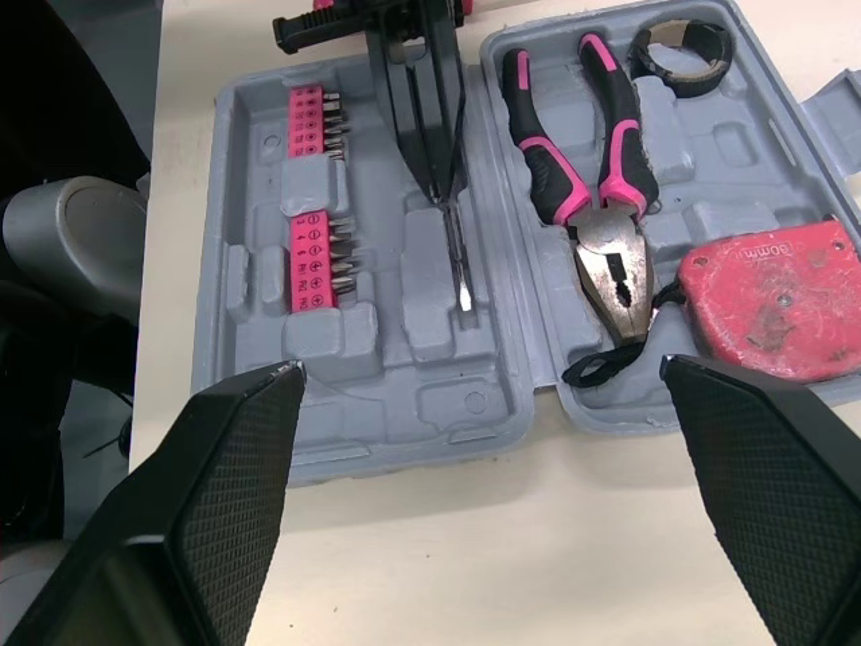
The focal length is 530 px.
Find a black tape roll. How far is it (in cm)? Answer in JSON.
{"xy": [709, 41], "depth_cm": 24.1}
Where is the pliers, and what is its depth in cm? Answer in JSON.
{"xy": [608, 242], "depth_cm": 19.9}
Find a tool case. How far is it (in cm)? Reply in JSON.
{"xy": [417, 382], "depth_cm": 19.3}
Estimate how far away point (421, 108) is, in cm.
20.3
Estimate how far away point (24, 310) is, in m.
0.298
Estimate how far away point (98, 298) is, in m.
0.339
